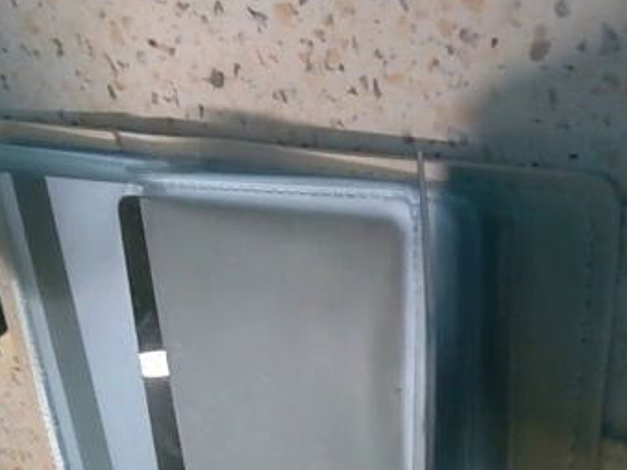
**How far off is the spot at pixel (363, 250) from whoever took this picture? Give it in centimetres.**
12.1

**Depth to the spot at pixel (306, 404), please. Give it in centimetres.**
13.8

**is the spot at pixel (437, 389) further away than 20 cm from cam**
no

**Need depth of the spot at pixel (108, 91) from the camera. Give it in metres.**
0.160

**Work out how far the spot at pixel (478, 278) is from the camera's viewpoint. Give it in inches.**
4.3

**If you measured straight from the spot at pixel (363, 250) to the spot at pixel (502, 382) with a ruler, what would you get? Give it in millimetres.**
31

